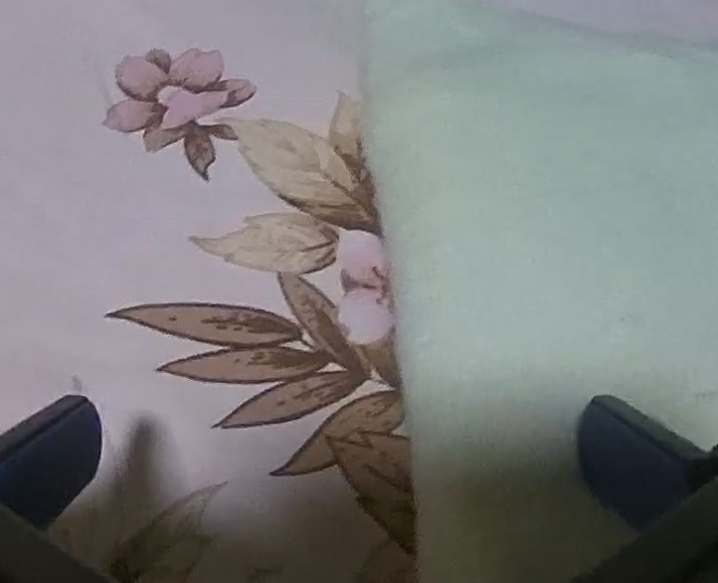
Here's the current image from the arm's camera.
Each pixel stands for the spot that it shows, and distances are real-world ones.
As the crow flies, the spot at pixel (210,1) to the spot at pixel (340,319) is 0.15 m.
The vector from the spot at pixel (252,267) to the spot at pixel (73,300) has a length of 0.05 m.
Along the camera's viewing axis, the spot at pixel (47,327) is 0.18 m out.
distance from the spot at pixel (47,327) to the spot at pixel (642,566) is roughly 0.16 m
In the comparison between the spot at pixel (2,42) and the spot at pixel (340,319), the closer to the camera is the spot at pixel (340,319).
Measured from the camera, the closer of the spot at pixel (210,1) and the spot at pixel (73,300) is the spot at pixel (73,300).
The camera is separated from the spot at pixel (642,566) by 0.07 m.
